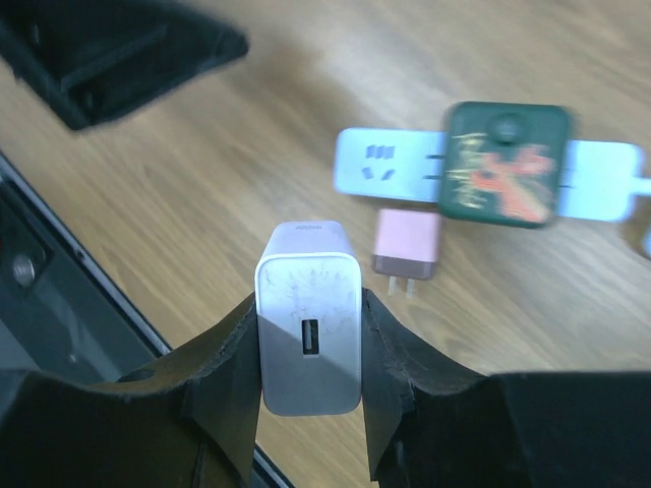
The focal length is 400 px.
Prompt: What is the position of the dark green cube adapter in inches, measured from the camera along the axes x right, y down, z forward?
Response: [3.2, -1.8, 7.2]

Prompt: Determine the vector, in inches, from the camera's origin to the power strip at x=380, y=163, with components along x right, y down, z forward.
Response: [1.4, -2.2, 10.3]

Prompt: Camera-frame coordinates of the white plug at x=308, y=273 (x right, y down, z forward), in inches?
Response: [-0.2, 0.3, 4.7]

